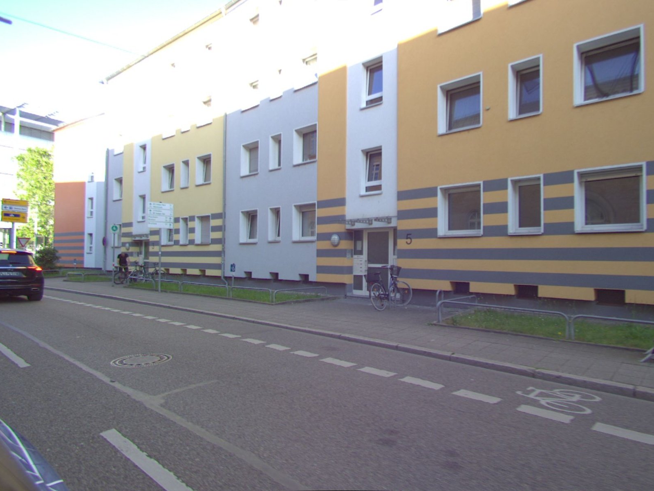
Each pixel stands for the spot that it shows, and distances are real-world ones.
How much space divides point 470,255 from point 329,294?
522 cm

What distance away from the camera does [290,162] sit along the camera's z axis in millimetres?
15288

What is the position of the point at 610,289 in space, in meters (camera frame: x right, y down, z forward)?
(6.12, 0.91, 8.52)

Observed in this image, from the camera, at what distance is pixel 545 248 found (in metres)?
9.16

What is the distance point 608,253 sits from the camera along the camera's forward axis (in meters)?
8.30

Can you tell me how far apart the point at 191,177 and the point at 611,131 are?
17237 millimetres

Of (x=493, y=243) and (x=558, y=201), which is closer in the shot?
(x=558, y=201)

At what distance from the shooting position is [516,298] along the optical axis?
31.8 feet

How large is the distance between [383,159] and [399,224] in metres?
2.08

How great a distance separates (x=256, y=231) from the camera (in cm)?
1803

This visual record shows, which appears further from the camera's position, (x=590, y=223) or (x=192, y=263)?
(x=192, y=263)

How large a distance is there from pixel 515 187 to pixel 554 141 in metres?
1.34

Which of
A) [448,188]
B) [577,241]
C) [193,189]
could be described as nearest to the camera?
[577,241]

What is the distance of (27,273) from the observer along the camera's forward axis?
13.6 metres

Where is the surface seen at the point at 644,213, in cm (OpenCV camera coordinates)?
(658, -63, 815)

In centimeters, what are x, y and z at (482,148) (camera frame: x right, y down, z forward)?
(398, -240, 1022)

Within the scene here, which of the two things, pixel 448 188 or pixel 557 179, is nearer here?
pixel 557 179

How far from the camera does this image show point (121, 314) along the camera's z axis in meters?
10.6

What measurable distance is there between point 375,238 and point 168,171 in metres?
14.1

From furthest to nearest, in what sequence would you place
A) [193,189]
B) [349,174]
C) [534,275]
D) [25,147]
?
[25,147]
[193,189]
[349,174]
[534,275]

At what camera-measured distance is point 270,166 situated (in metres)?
16.3

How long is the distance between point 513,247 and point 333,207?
6059 mm

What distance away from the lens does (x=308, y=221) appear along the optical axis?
1544cm
